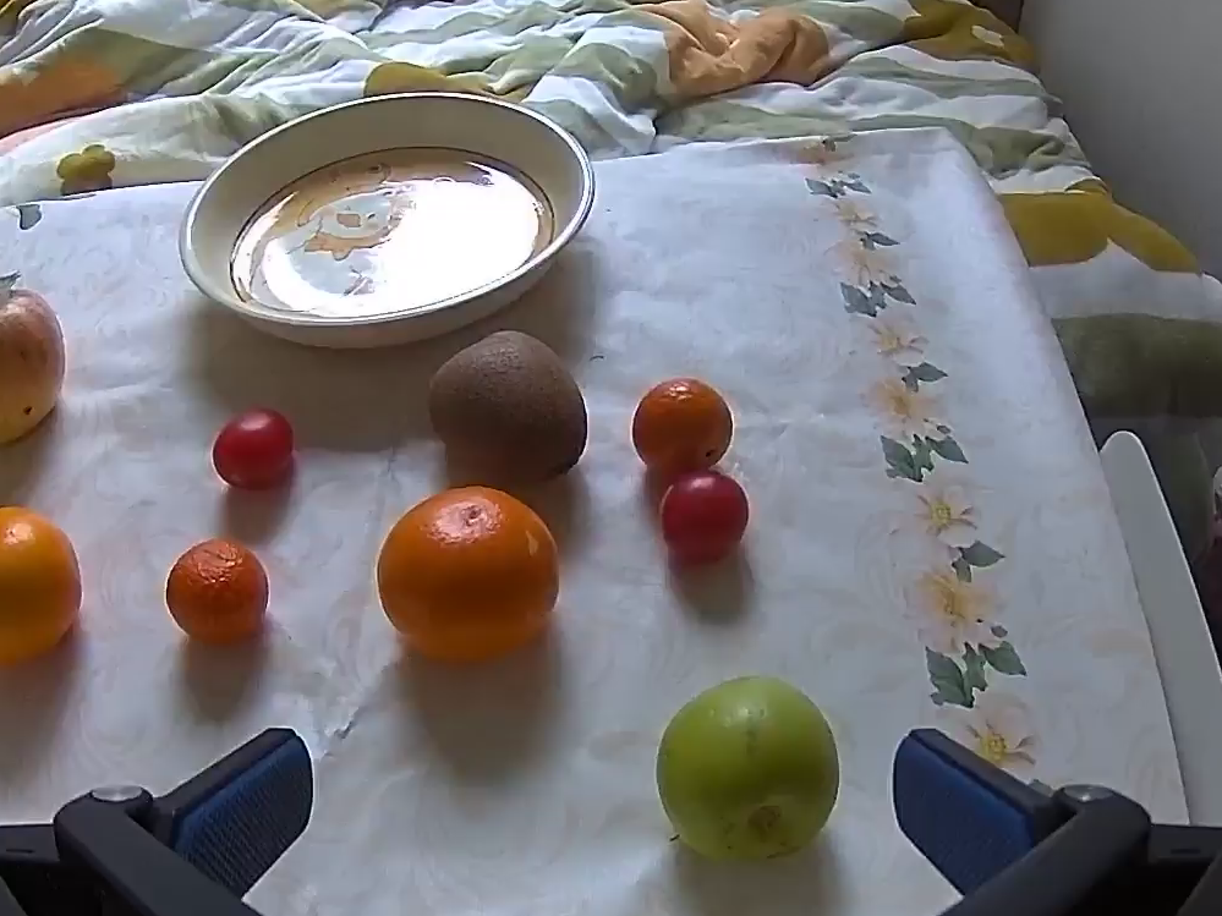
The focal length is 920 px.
Query: If a banner gradually covered the image from the top down, which of the green apple @ [749, 768] or the brown kiwi @ [507, 407] would be hidden first?
Result: the brown kiwi
Query: To nest the green apple @ [749, 768] onto the brown kiwi @ [507, 407], which horizontal direction must the green apple @ [749, 768] move as the camera sees it: left or right?
Result: left
Query: To give the green apple @ [749, 768] more sideways clearance from the brown kiwi @ [507, 407], which way should the green apple @ [749, 768] be slid in the image, right or left?
Result: right
Query: If y increases upward from the bottom of the image, is the y of the green apple @ [749, 768] minus the y of the brown kiwi @ [507, 407] negative or positive?
Result: negative
